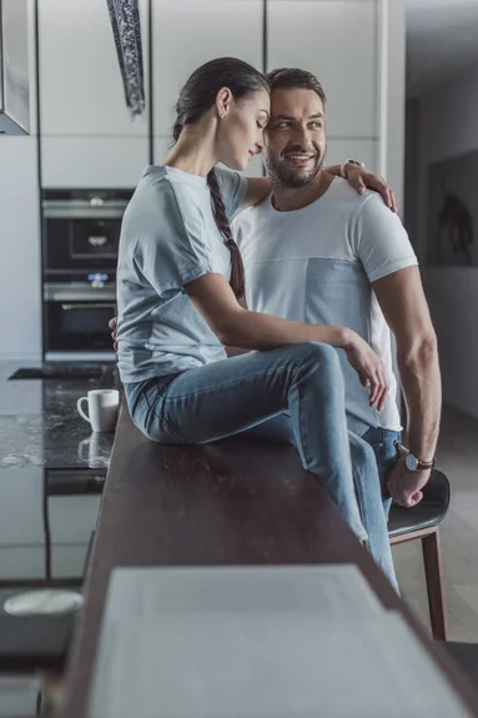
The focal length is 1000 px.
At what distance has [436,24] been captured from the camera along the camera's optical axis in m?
6.38

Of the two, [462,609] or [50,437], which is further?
[462,609]

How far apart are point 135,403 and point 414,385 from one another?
650 mm

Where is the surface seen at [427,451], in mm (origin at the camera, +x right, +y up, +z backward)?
(414, -203, -2190)

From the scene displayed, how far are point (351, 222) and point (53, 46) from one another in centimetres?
326

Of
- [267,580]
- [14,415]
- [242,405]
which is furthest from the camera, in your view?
[14,415]

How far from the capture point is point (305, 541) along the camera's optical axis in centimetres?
127

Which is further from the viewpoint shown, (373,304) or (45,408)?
(45,408)

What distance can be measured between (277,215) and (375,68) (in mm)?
3113

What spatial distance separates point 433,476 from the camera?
2598 mm

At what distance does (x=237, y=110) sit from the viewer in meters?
1.87

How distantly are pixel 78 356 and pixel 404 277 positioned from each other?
10.6 ft

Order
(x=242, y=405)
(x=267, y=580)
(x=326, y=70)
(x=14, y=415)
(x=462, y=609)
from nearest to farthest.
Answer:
(x=267, y=580) < (x=242, y=405) < (x=14, y=415) < (x=462, y=609) < (x=326, y=70)

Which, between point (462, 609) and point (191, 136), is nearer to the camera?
point (191, 136)

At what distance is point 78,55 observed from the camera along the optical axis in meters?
4.98

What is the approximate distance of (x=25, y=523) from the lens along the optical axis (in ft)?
5.04

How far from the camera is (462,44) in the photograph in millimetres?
6918

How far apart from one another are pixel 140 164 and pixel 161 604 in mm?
4293

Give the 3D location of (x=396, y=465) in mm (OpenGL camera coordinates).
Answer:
(350, -236, -2219)

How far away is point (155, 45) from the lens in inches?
199

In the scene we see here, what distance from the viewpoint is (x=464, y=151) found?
303 inches

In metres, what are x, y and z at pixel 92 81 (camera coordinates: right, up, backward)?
(-0.74, 1.40, -5.02)

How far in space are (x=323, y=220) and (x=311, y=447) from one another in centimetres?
79
